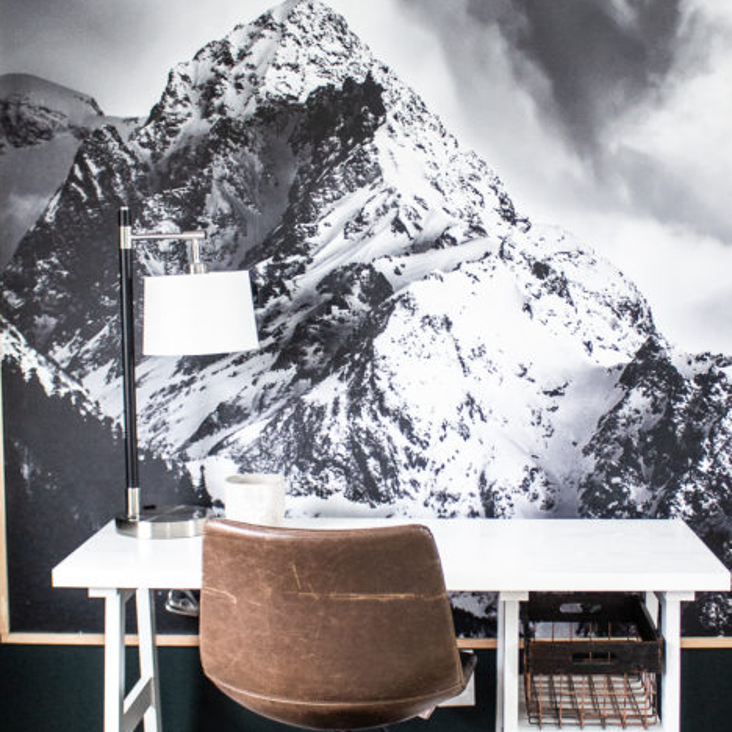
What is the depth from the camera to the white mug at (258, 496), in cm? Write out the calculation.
Edge pixels: (223, 499), (286, 499)
True size across the line of sight ≈ 13.1 cm
Apparent size = 286 - 223 = 63 px
Focal length ≈ 1130 px
Depth = focal length × true size / apparent size = 1130 × 13.1 / 63 = 235.0 cm
